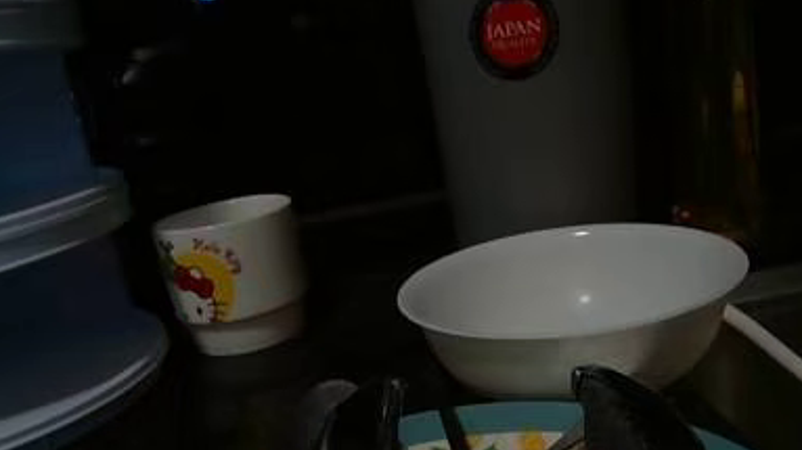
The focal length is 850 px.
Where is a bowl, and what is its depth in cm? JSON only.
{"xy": [627, 298], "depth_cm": 42.9}
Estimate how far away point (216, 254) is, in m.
0.482
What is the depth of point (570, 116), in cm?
46.7
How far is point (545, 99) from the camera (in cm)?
46.2
